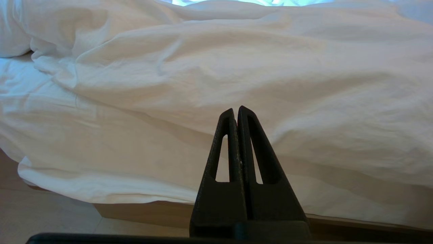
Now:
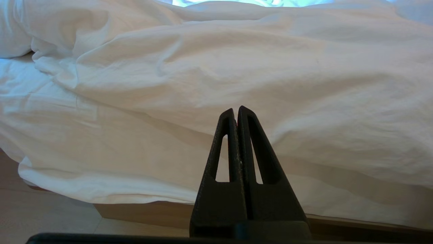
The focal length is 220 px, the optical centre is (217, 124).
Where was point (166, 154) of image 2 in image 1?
[166, 154]
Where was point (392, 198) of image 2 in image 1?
[392, 198]
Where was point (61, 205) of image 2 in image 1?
[60, 204]
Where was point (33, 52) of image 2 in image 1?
[32, 51]
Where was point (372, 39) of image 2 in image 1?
[373, 38]
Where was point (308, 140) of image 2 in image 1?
[309, 140]
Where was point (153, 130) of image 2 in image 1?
[153, 130]
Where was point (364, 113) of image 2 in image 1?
[365, 112]
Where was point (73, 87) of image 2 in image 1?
[72, 87]
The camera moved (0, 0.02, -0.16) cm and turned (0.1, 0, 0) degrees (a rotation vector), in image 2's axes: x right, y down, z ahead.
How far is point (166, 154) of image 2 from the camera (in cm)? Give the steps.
Same point in image 1: (166, 154)
Lens distortion: small
With the camera's turn undone = (166, 154) rotated by (-0.1, 0, 0) degrees = (166, 154)
Disparity in x = 166 - 166 = 0 px, too small to triangulate
Depth ~ 43.2 cm
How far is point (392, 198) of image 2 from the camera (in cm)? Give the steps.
Same point in image 1: (392, 198)
Lens distortion: small
With the camera's turn undone = (392, 198) rotated by (-0.1, 0, 0) degrees = (392, 198)
Disparity in x = 392 - 392 = 0 px, too small to triangulate
Depth ~ 38.0 cm
